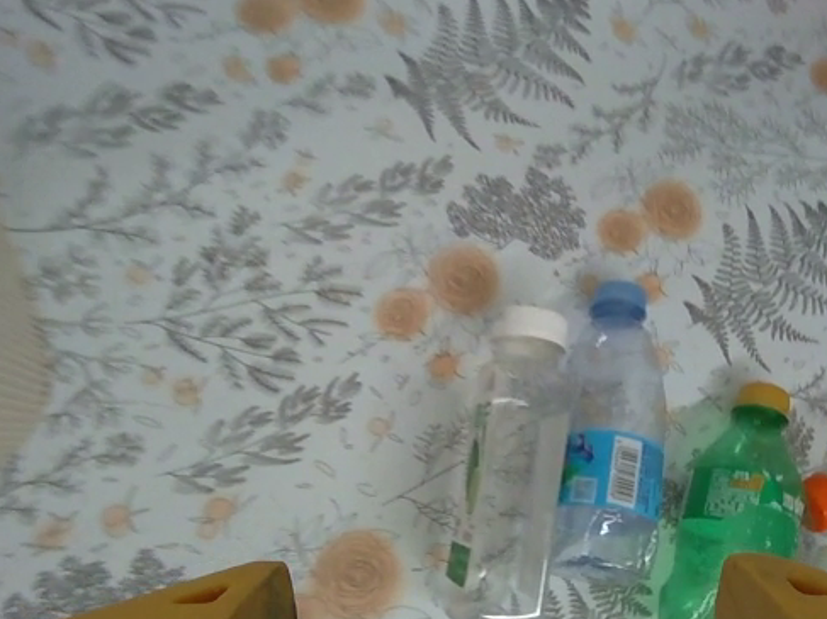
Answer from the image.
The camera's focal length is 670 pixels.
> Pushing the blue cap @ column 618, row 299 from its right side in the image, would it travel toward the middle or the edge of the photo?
the middle
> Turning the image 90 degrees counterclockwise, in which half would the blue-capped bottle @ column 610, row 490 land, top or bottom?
top
